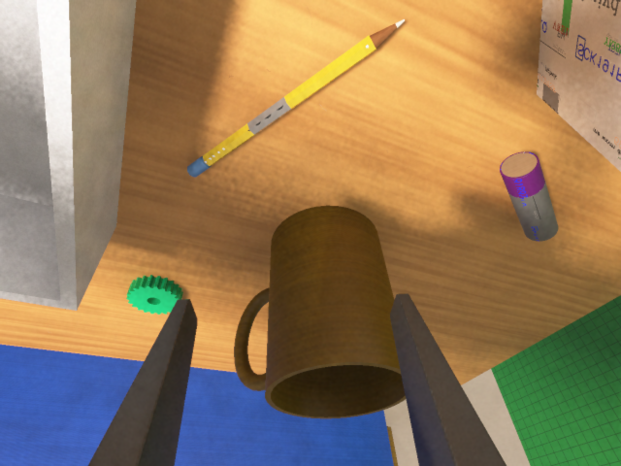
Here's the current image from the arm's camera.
* **the mug located at (x=325, y=319) left/right of gripper:** right
* **the battery located at (x=530, y=195) side relative to gripper (left/right):** right
* **the gear located at (x=153, y=294) side relative to gripper (left/right):** left
* **the battery located at (x=530, y=195) approach depth from the gripper tips:** 10.1 cm
* **gripper tip distance to the pencil located at (x=293, y=99):** 11.4 cm
* **the point at (x=321, y=182) side relative to gripper (left/right):** right
* **the point at (x=619, y=167) lateral displacement from the gripper axis:** 13.2 cm to the right
